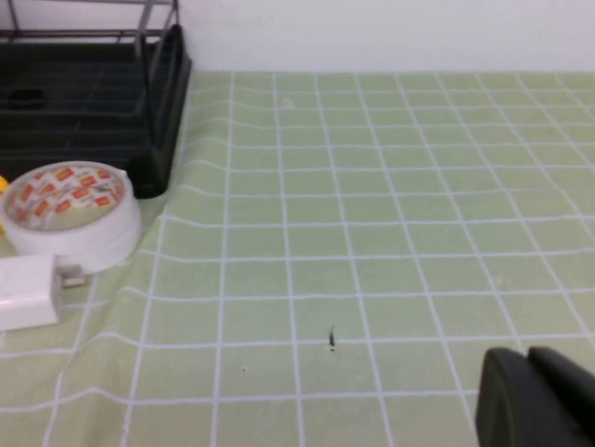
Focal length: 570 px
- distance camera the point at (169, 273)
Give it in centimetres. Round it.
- 41 centimetres
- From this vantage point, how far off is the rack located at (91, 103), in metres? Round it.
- 0.57 metres
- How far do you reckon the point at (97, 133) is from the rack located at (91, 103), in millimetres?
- 74 millimetres
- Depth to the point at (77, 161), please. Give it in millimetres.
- 456 millimetres
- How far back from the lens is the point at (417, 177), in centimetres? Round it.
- 53 centimetres
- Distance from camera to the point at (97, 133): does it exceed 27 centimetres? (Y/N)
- Y
